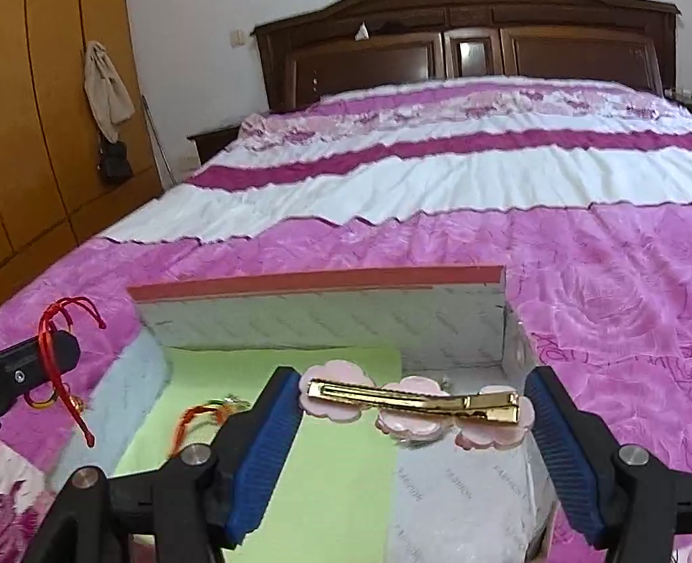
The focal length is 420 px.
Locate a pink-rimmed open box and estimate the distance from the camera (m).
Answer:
(316, 282), 0.246 m

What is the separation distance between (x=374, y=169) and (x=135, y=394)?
520 millimetres

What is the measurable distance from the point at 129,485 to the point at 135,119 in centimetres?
251.9

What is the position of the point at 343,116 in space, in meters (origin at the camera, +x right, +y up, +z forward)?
(-0.019, 0.558, 1.330)

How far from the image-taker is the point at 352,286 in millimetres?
242

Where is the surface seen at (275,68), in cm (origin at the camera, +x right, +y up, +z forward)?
(-37.8, 103.3, 182.8)

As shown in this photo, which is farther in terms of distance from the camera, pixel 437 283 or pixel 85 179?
pixel 85 179

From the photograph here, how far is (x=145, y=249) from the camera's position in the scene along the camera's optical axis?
596 millimetres

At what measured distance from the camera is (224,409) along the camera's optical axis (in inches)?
10.38

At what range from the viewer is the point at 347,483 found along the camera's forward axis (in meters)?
0.21

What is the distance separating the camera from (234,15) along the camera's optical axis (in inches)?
69.08

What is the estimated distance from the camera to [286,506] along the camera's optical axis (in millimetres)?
205

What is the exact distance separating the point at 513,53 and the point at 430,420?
1.81 metres

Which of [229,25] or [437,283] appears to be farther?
[229,25]

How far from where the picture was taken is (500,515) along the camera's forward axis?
0.17m

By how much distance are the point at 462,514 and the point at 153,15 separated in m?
2.58

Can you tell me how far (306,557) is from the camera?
0.17 metres

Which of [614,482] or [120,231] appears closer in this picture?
[614,482]

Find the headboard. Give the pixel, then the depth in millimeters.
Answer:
(465, 36), 1505 millimeters
